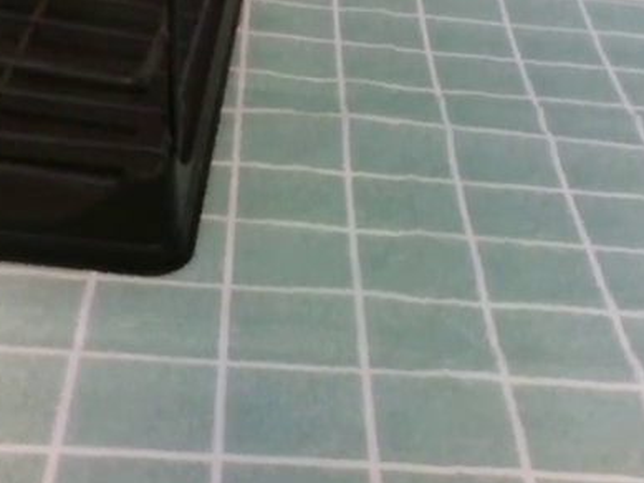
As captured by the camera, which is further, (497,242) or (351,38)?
(351,38)

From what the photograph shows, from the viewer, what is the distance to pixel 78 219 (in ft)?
1.042

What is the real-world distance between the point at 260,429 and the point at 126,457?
0.038 m

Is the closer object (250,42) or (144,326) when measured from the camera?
(144,326)

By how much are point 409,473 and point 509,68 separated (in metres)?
0.237

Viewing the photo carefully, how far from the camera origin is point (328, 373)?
0.983ft

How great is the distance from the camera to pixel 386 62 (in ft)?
1.461

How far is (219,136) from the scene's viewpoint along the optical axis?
0.385m

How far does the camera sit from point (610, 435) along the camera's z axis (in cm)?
29.6

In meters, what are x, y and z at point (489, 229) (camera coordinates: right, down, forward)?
(0.060, -0.004, 0.363)

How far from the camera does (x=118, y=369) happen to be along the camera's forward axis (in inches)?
11.43

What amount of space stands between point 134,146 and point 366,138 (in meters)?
0.100

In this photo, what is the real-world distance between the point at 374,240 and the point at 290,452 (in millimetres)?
99

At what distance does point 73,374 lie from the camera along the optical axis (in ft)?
0.940

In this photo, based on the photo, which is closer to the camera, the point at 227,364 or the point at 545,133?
the point at 227,364

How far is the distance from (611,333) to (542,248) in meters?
0.043

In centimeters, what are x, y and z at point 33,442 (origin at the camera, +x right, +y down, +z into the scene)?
(-7.7, 5.4, 26.7)

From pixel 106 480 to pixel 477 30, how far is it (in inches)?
11.84

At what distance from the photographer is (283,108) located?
40.6 centimetres

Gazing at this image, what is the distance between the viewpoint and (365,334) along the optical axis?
314 mm

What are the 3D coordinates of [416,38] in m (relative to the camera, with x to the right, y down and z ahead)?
(0.043, -0.093, 0.465)
